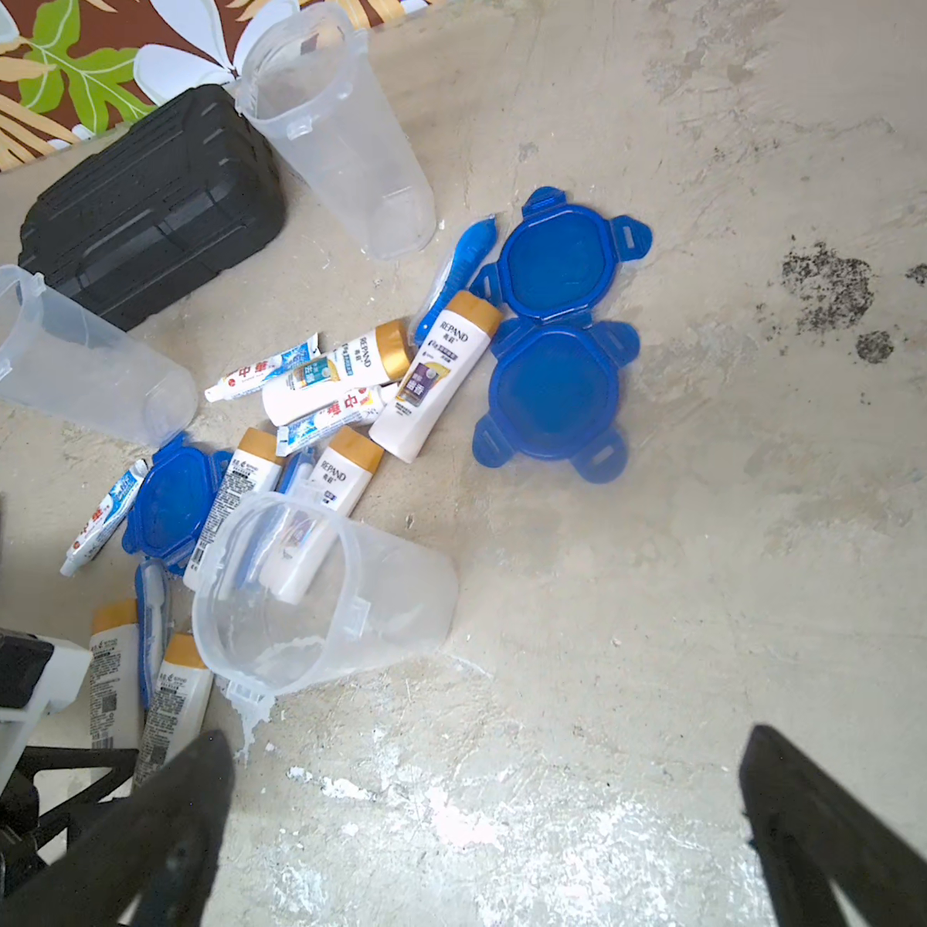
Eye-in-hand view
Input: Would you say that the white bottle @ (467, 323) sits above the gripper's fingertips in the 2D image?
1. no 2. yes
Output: 2. yes
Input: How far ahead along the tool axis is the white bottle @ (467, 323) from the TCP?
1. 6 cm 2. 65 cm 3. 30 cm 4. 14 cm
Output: 3. 30 cm
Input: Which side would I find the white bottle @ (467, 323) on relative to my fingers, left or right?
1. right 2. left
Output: 2. left
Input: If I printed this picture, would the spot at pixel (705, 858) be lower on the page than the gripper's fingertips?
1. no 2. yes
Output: 2. yes
